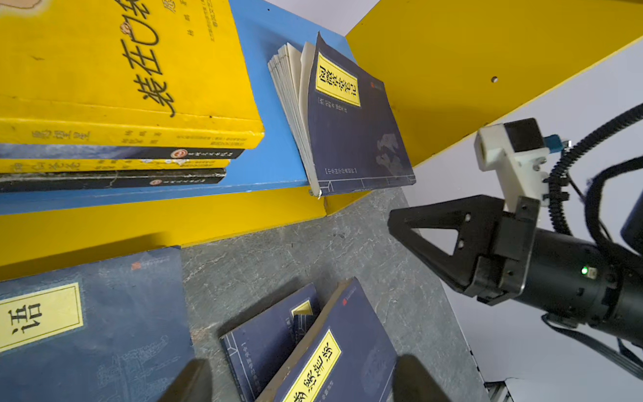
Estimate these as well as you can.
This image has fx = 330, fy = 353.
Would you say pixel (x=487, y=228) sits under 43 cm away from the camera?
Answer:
Yes.
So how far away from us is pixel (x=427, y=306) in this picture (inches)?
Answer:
Pixel (x=427, y=306) sits about 24.4 in away.
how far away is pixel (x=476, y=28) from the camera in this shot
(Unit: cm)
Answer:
That's 35.8 cm.
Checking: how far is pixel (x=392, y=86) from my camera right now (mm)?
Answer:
It's about 419 mm away.
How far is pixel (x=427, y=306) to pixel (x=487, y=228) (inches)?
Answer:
Looks like 16.7 in.
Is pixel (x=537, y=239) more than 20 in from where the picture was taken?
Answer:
No.
